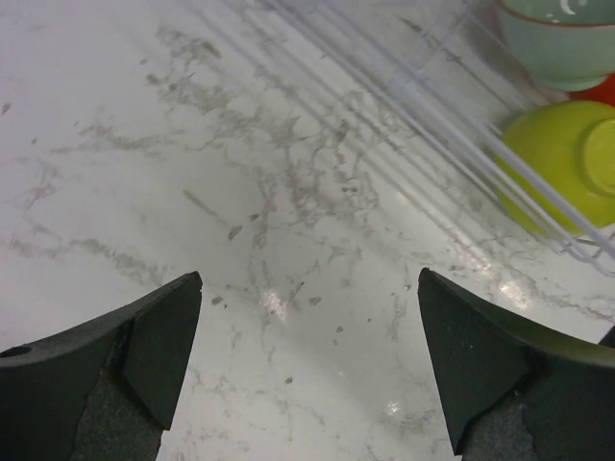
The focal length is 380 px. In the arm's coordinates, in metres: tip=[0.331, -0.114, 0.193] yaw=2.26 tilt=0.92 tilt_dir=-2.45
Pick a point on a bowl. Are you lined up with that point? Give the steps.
Bowl: at (562, 38)
Going straight down, the gripper lands at: (314, 262)
Error right in the picture ≈ 0.160 m
Error up in the picture ≈ 0.144 m
Picture right, in the arm's axes = (cos(yaw), sin(yaw)) = (cos(2.26), sin(2.26)) = (-0.636, 0.772)
Picture up, in the arm's axes = (-sin(yaw), cos(yaw)) = (-0.772, -0.636)
Move = error right × picture right + error up × picture up = 0.160 × (-0.636, 0.772) + 0.144 × (-0.772, -0.636) = (-0.213, 0.032) m
Goal = tip + move = (0.331, -0.114) + (-0.213, 0.032) = (0.118, -0.082) m
Length of the move = √((-0.213)² + 0.032²) = 0.215 m
Lined up (within 0.02 m)? 0.215 ≥ 0.02, so no
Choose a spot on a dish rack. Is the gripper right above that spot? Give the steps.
Dish rack: at (432, 58)
Going straight down, the gripper lands at: (314, 262)
Error right in the picture ≈ 0.107 m
Error up in the picture ≈ 0.182 m
Picture right, in the arm's axes = (cos(yaw), sin(yaw)) = (cos(2.26), sin(2.26)) = (-0.636, 0.772)
Picture up, in the arm's axes = (-sin(yaw), cos(yaw)) = (-0.772, -0.636)
Move = error right × picture right + error up × picture up = 0.107 × (-0.636, 0.772) + 0.182 × (-0.772, -0.636) = (-0.209, -0.033) m
Goal = tip + move = (0.331, -0.114) + (-0.209, -0.033) = (0.122, -0.147) m
Length of the move = √((-0.209)² + (-0.033)²) = 0.212 m
Lined up (within 0.02 m)? 0.212 ≥ 0.02, so no
